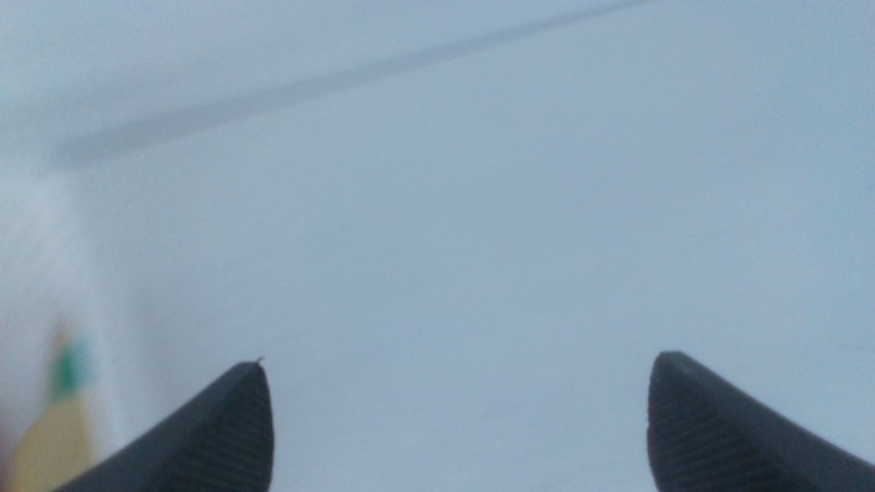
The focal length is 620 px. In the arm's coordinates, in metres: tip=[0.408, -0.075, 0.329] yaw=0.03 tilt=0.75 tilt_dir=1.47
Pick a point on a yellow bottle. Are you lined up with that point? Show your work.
Yellow bottle: at (62, 431)
Where the gripper would land if lowered vertically: (400, 457)
Offset right in the image ≈ -0.212 m
Offset up in the image ≈ 0.024 m
Image right, in the arm's axes = (cos(yaw), sin(yaw)) = (cos(0.03), sin(0.03)) = (1.000, 0.030)
Image up, in the arm's axes = (-sin(yaw), cos(yaw)) = (-0.030, 1.000)
Move = offset right × image right + offset up × image up = -0.212 × (1.000, 0.030) + 0.024 × (-0.030, 1.000) = (-0.213, 0.018) m
Goal = tip + move = (0.408, -0.075) + (-0.213, 0.018) = (0.195, -0.057) m
Length of the move = √((-0.213)² + 0.018²) = 0.214 m
Lined up (within 0.02 m)? 0.214 ≥ 0.02, so no
